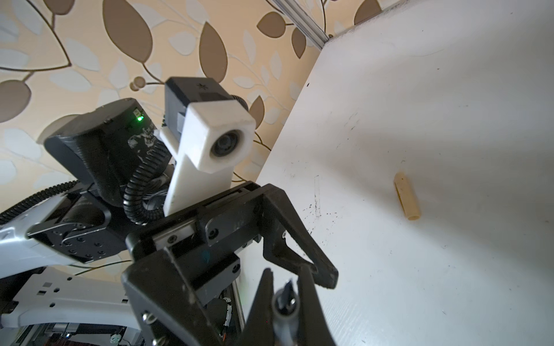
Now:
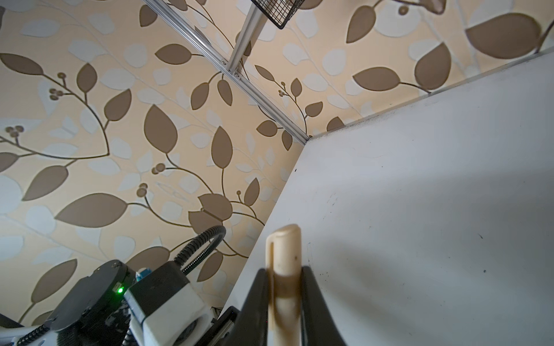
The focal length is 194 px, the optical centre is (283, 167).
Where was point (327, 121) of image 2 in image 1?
[355, 8]
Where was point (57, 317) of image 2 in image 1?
moved
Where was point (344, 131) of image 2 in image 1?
[380, 20]
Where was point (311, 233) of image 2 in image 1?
[321, 164]
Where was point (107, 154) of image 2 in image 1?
[69, 64]
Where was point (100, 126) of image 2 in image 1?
[46, 23]
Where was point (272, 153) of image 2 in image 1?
[278, 62]
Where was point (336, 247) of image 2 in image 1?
[350, 183]
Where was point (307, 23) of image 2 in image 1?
out of view
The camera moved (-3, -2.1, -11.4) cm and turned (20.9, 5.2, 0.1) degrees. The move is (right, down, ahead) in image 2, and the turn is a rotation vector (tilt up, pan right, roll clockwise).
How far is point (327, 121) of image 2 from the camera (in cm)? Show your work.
In image 1: (355, 8)
Lens distortion: small, but non-square pixels can throw off triangulation
Depth by eye: about 75.1 cm
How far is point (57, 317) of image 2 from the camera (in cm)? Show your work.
In image 1: it moved, so can't triangulate
Depth by eye: about 17.1 cm
